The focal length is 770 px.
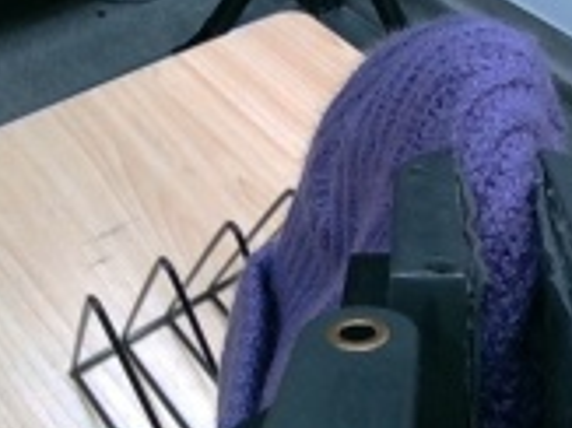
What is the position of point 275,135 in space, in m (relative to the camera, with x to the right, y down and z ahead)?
(-0.006, -0.065, 0.631)

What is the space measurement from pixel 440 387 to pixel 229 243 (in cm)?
48.4

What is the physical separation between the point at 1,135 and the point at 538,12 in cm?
132.2

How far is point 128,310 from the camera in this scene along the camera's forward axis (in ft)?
1.721

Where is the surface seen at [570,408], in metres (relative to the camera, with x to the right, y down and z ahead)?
(0.030, 0.021, 0.077)

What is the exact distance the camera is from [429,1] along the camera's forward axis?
185.2cm

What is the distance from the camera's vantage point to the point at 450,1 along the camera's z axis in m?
1.825

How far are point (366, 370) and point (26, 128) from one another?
621mm

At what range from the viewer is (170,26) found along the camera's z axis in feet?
5.735

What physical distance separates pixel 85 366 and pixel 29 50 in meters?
1.326

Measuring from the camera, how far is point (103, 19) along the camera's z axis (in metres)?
1.764

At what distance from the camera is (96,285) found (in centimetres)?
54.0

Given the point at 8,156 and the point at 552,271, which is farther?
the point at 8,156

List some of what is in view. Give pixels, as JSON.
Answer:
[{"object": "knit", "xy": [443, 121]}]

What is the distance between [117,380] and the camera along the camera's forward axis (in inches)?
19.35

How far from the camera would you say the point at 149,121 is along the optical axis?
0.647 m

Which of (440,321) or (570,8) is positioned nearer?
(440,321)
